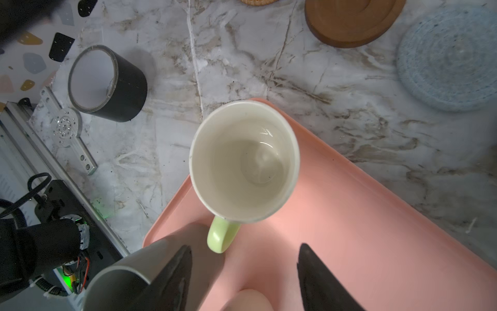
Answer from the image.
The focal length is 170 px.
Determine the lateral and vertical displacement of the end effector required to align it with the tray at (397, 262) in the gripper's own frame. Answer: right: 6.4 inches, down: 3.6 inches
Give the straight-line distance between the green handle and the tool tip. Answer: 1.8 inches
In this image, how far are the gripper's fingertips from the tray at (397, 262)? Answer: 7.7 inches
